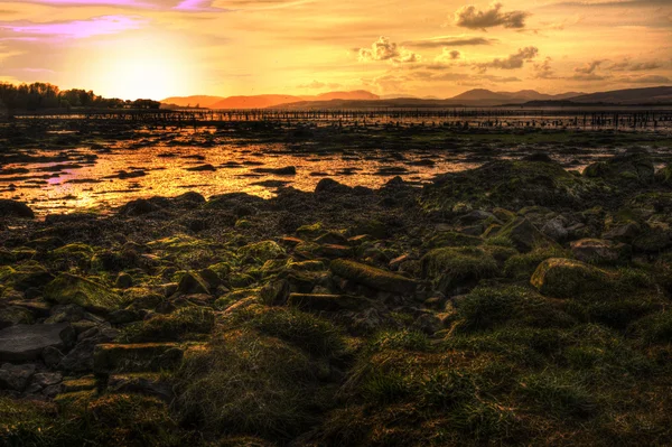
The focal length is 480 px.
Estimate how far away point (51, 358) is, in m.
5.945
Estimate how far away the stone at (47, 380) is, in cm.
553.5
